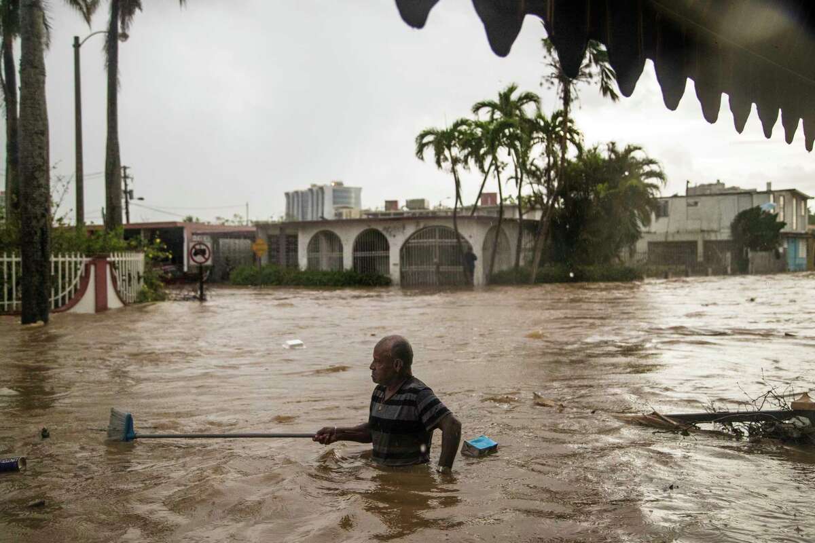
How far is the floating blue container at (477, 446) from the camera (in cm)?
535.2
